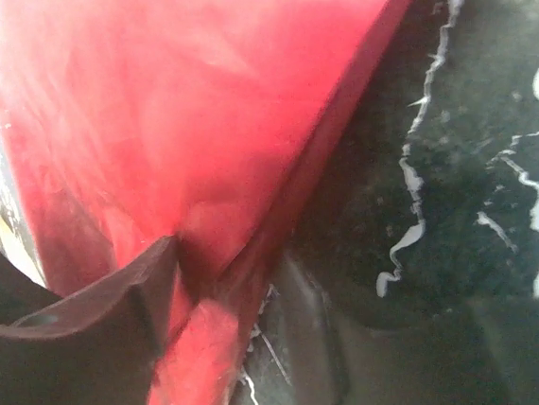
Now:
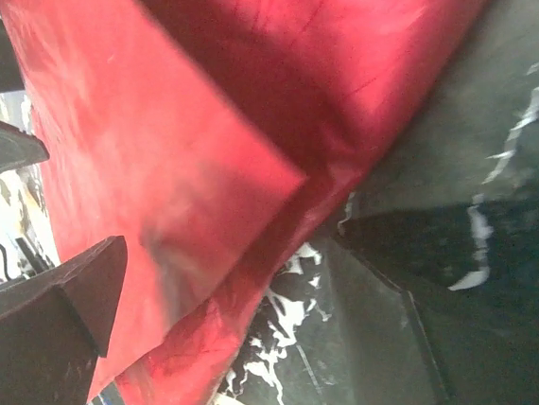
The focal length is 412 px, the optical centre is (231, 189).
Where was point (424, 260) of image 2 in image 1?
[366, 223]
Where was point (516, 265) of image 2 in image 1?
[449, 212]
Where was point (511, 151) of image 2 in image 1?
[428, 97]
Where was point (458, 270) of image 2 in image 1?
[398, 228]
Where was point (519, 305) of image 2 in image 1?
[457, 253]
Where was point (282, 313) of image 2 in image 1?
hidden
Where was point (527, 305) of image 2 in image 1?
[464, 252]
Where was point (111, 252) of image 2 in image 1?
on the gripper
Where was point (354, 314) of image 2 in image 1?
on the gripper
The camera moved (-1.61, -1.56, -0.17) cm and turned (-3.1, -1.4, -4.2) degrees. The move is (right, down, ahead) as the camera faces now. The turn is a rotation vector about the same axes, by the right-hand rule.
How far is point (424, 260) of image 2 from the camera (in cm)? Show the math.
Same point in image 1: (366, 223)
Lens distortion: small
Corrected for the turn = (366, 223) rotated by (3.1, 1.4, 4.2) degrees = (375, 211)
Shift in x = 375 − 424 = -49 px
Pixels from centre = 375 − 231 = 144 px
Depth = (focal length × move right − pixels from centre × move ahead) / shift = (412 × (-1.61) − 144 × (-0.17)) / (-49) = (-663.32 − (-24.48)) / (-49) = -638.84 / (-49) = 13.0 cm
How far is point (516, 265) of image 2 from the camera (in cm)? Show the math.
Same point in image 1: (449, 212)
Lens distortion: small
Corrected for the turn = (449, 212) rotated by (3.1, 1.4, 4.2) degrees = (460, 206)
Shift in y = 206 − 265 = -59 px
Pixels from centre = 206 − 189 = 17 px
Depth = (focal length × move down − pixels from centre × move ahead) / shift = (412 × (-1.56) − 17 × (-0.17)) / (-59) = (-642.72 − (-2.89)) / (-59) = -639.83 / (-59) = 10.8 cm
